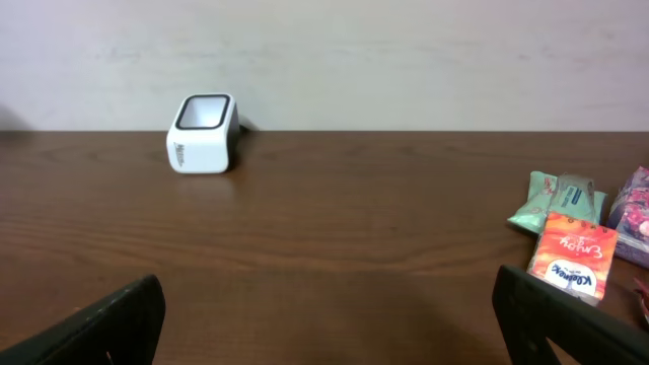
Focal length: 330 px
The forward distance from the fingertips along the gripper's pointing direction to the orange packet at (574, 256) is 163 mm.
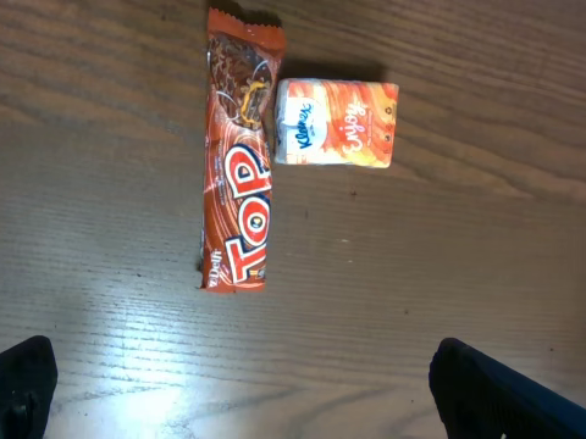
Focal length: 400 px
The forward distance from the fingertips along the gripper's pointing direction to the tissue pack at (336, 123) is 172 mm.
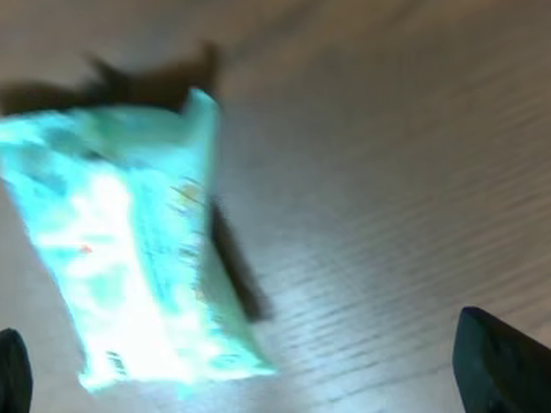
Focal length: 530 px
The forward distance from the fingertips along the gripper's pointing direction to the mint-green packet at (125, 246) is 83 mm.
